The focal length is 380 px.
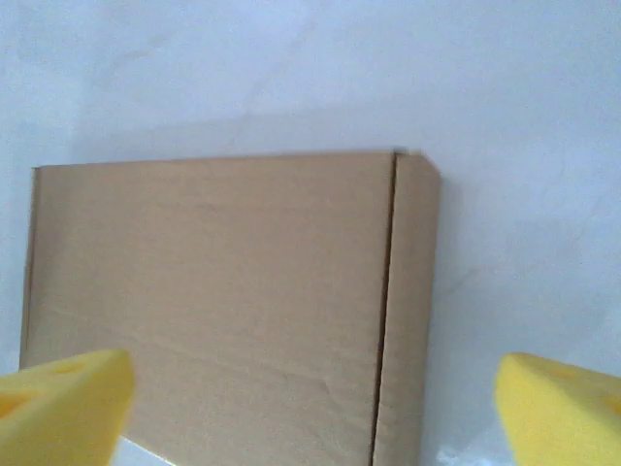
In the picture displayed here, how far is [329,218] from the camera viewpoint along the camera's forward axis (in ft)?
0.492

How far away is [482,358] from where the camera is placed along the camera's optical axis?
0.174 metres

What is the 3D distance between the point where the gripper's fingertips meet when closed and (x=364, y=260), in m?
0.057

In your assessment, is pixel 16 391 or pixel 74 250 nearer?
pixel 16 391

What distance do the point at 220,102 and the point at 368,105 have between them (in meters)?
0.108

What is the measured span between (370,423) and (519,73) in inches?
6.37

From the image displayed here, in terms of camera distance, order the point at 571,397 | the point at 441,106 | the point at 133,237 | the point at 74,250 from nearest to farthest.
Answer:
the point at 571,397, the point at 441,106, the point at 133,237, the point at 74,250

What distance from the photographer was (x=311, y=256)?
0.505ft

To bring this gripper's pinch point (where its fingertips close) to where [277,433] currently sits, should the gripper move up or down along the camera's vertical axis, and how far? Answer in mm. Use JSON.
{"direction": "down", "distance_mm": 51}

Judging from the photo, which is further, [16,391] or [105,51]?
[105,51]

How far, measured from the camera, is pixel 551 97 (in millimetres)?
163

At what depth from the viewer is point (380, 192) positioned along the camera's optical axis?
0.457 ft

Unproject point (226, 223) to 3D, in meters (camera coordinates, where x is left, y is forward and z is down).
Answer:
(0.038, 0.178, -0.004)

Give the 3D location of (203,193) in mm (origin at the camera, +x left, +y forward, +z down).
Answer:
(52, 187, -19)

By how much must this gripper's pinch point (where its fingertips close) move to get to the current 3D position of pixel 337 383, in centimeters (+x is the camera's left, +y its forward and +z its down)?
(-1.0, 5.2, 2.4)

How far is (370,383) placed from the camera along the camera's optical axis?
0.140 meters

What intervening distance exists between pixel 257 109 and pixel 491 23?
0.137 m

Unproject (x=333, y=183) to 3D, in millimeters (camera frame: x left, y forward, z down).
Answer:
(-10, 150, -20)

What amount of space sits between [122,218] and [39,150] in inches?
9.43

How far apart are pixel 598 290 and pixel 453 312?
58 mm

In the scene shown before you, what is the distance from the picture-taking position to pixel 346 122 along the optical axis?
0.212 m

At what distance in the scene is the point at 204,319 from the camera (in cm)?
18.4

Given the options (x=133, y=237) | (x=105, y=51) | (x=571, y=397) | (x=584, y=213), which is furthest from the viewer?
(x=105, y=51)

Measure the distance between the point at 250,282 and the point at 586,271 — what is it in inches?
5.55

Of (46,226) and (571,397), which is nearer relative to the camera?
(571,397)

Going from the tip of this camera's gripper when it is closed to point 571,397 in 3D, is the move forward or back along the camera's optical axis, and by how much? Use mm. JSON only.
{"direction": "back", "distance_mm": 25}

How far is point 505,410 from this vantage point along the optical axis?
9.1 centimetres
